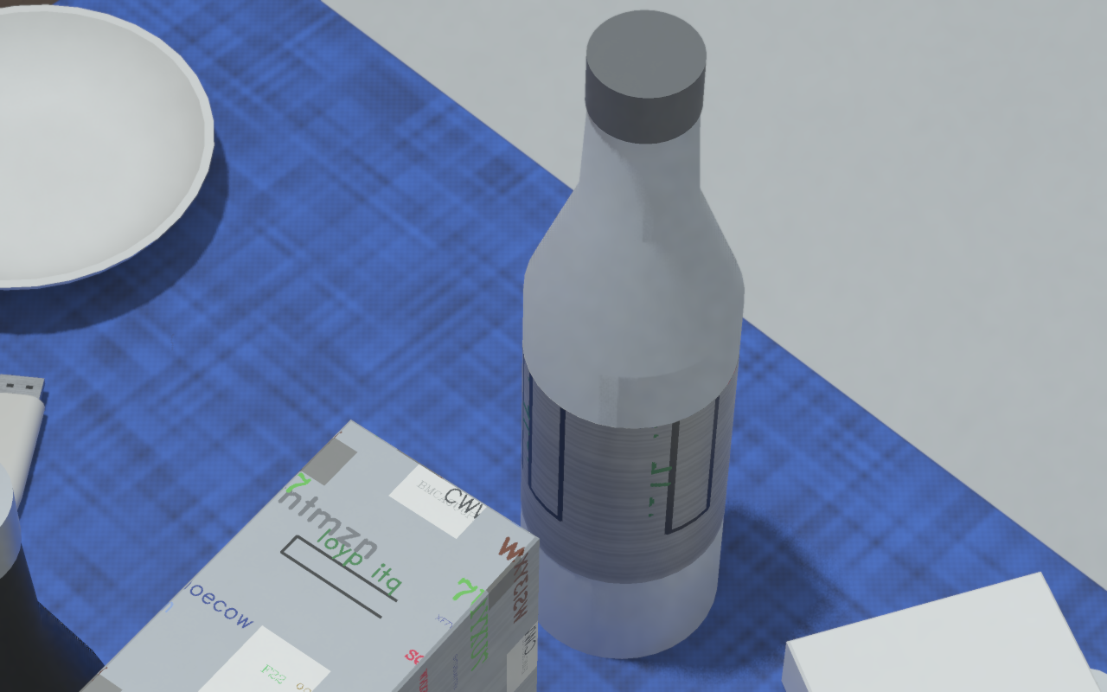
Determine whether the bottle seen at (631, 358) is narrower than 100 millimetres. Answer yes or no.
yes
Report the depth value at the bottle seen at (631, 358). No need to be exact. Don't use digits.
eight hundred seventy-eight millimetres
